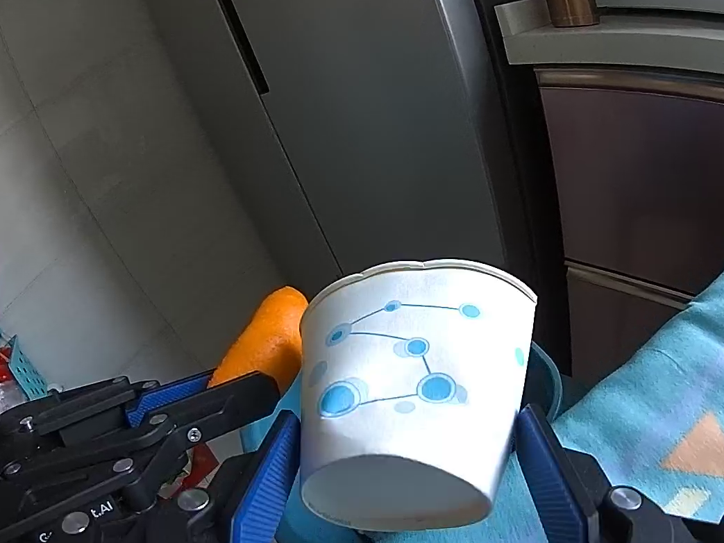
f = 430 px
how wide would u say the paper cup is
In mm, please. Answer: approximately 63 mm
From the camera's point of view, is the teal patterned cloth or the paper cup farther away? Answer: the teal patterned cloth
